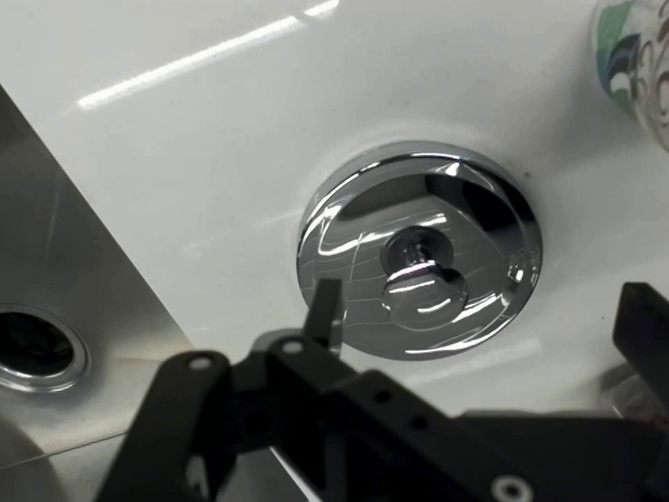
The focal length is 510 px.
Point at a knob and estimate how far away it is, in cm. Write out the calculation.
Position in the image: (426, 295)
Endpoints: (394, 323), (443, 266)
Apparent size = √((443 − 394)² + (323 − 266)²) = 75 px
Actual size ≈ 4.3 cm
Depth = focal length × actual size ÷ apparent size = 510 × 4.3 ÷ 75 = 29.2 cm
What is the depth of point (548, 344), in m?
0.319
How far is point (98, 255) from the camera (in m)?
0.462
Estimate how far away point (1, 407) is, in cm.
55.7
